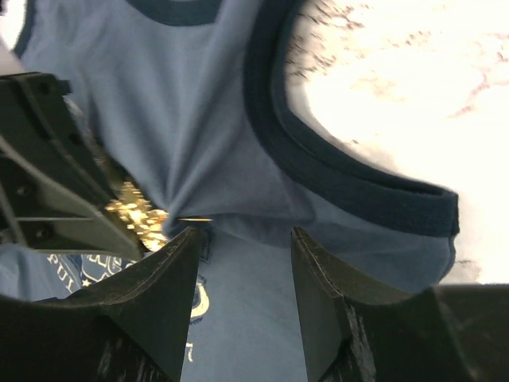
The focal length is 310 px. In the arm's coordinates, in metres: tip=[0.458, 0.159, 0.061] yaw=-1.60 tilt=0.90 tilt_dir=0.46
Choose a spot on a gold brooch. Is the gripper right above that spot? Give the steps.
Gold brooch: pixel (136, 213)
Spot straight below the gripper: (272, 222)
Gap right in the image: about -0.067 m
Gap up in the image: about 0.005 m
Image right, in the arm's axes = (cos(yaw), sin(yaw)) = (cos(-1.60), sin(-1.60)) = (-0.029, -1.000)
Image up, in the arm's axes = (-sin(yaw), cos(yaw)) = (1.000, -0.029)
Move = gap right * image right + gap up * image up = -0.067 * (-0.029, -1.000) + 0.005 * (1.000, -0.029) = (0.007, 0.067) m
Goal = tip + move = (0.458, 0.159) + (0.007, 0.067) = (0.465, 0.226) m
Length of the move = sqrt(0.007^2 + 0.067^2) = 0.067 m
Lined up (within 0.02 m)? 0.067 >= 0.02, so no
